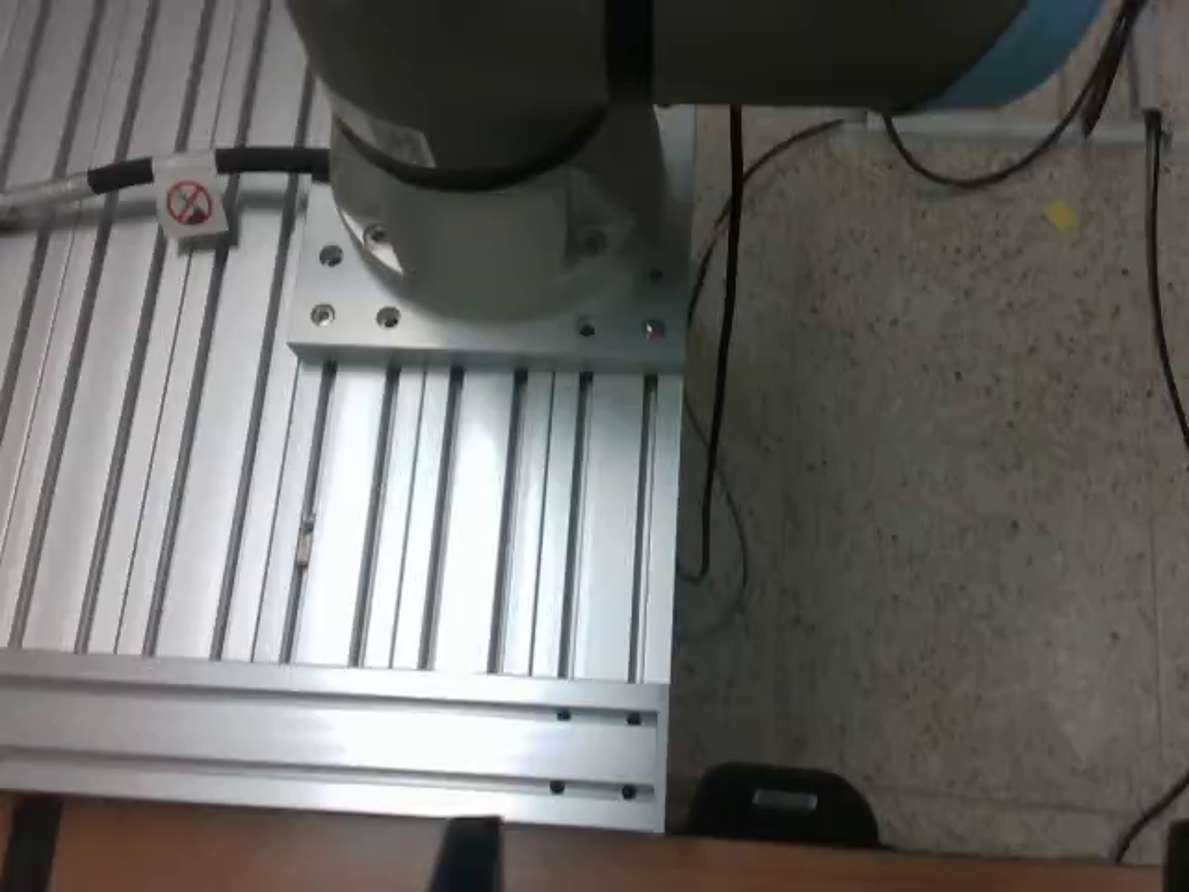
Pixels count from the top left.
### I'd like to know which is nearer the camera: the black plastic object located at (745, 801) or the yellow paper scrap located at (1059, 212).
the black plastic object

